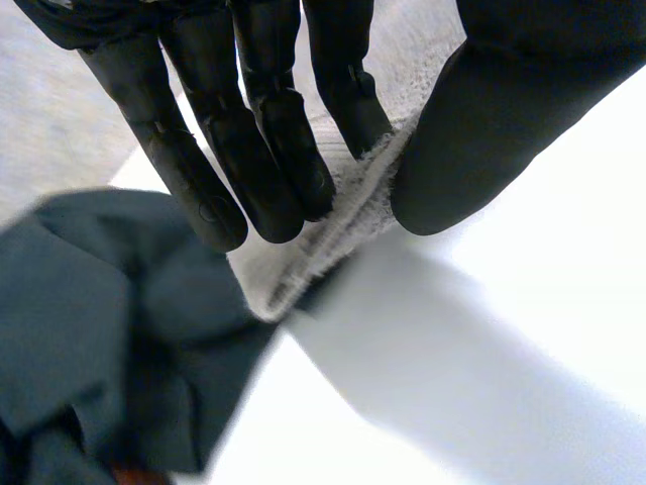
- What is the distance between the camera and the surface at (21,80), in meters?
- Measured from the camera, the surface at (21,80) is 0.515 m away.
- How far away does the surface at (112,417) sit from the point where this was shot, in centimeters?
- The camera sees the surface at (112,417) at a depth of 19.4 cm.
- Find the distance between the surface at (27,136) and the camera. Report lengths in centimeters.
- The surface at (27,136) appears at a camera distance of 53.7 cm.
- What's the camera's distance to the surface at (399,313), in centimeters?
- Along the camera's viewing axis, the surface at (399,313) is 20.0 cm out.
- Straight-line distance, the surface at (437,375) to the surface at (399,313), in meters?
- Going straight from the surface at (437,375) to the surface at (399,313) covers 0.035 m.
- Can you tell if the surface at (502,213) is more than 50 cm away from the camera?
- no
